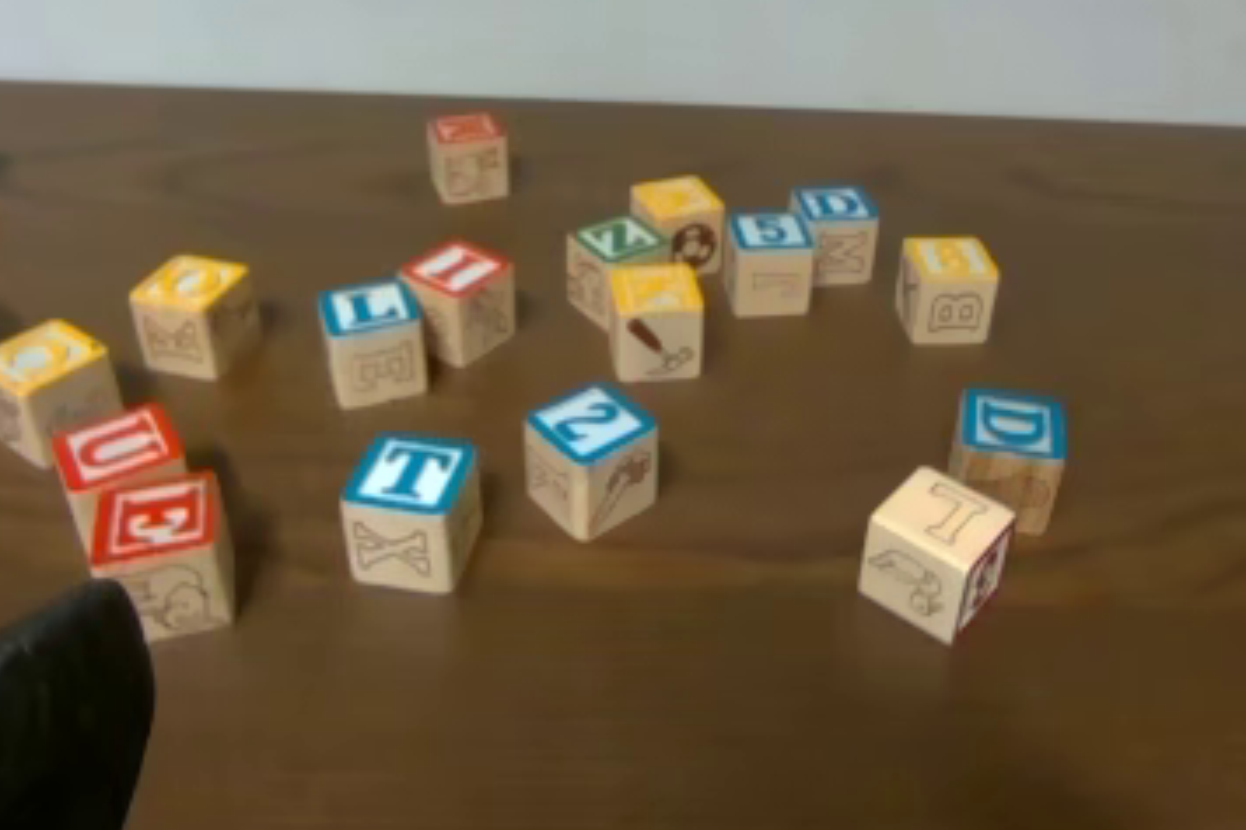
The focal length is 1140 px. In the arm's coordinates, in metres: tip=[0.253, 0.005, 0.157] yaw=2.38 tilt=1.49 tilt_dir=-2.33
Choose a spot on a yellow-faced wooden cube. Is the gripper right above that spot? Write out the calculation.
Yellow-faced wooden cube: at (194, 306)
Where the gripper would land: below the picture
Error right in the picture ≈ -0.173 m
Error up in the picture ≈ 0.259 m
Picture right, in the arm's axes = (cos(yaw), sin(yaw)) = (cos(2.38), sin(2.38)) = (-0.724, 0.690)
Picture up, in the arm's axes = (-sin(yaw), cos(yaw)) = (-0.690, -0.724)
Move = error right · picture right + error up · picture up = -0.173 · (-0.724, 0.690) + 0.259 · (-0.690, -0.724) = (-0.053, -0.307) m
Target = tip + move = (0.253, 0.005) + (-0.053, -0.307) = (0.200, -0.302) m
Length of the move = √((-0.053)² + (-0.307)²) = 0.312 m
Lined up (within 0.02 m)? 0.312 ≥ 0.02, so no
